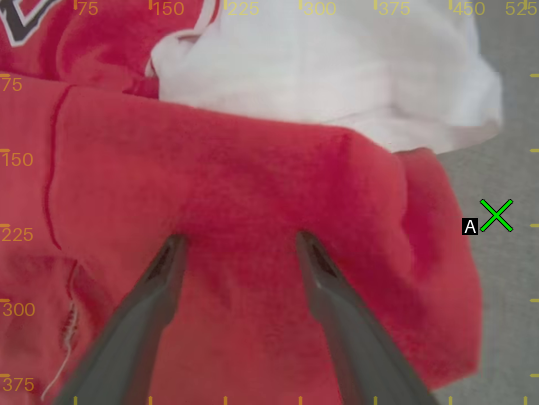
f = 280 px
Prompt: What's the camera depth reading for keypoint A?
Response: 6.0 inches

